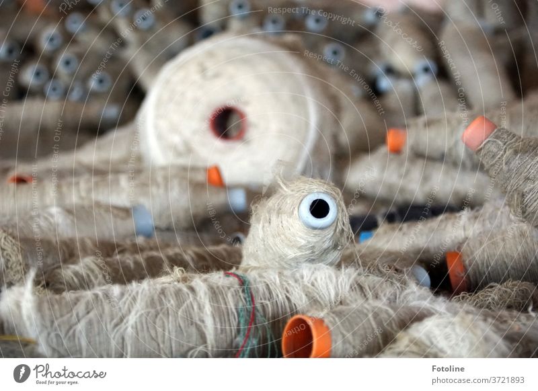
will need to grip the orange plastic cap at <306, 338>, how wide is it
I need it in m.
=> 0.033 m
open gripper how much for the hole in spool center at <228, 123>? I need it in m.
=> 0.039 m
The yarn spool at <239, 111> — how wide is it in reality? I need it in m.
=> 0.200 m
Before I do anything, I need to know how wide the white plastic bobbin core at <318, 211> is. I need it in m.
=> 0.028 m
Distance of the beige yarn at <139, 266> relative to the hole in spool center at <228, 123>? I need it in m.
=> 0.303 m
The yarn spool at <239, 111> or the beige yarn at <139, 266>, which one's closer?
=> the beige yarn
